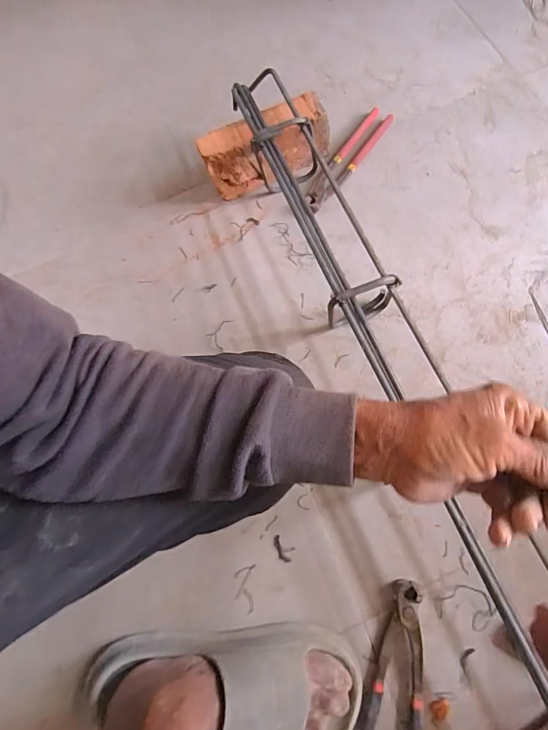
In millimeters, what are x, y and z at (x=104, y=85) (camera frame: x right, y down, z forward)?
(-304, -524, 713)

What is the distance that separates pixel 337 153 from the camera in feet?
1.932

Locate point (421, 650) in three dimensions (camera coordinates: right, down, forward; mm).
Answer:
(165, 288, 475)

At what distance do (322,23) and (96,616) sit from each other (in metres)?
0.928

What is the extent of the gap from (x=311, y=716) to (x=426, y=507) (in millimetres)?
224

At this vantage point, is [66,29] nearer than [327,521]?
No

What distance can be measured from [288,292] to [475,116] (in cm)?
43.6

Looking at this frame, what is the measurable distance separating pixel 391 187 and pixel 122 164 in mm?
440

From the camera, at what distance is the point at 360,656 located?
0.502 m

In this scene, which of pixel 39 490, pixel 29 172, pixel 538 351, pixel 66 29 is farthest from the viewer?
pixel 66 29

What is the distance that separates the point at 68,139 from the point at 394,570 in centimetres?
81.1

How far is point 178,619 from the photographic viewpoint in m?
0.540

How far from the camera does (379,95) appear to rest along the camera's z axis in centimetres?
62.0

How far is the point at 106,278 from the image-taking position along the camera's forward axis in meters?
0.646

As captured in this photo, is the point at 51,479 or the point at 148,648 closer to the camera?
the point at 51,479

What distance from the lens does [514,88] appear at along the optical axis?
1.880ft

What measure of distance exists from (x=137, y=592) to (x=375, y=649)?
272 mm

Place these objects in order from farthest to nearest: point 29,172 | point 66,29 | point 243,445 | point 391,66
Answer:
point 66,29
point 29,172
point 391,66
point 243,445

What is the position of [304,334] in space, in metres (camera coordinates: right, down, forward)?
(0.052, -0.054, 0.582)

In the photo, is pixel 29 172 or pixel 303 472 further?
pixel 29 172

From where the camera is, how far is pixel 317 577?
1.727 ft

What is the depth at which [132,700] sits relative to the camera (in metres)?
0.466

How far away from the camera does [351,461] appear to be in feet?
0.870
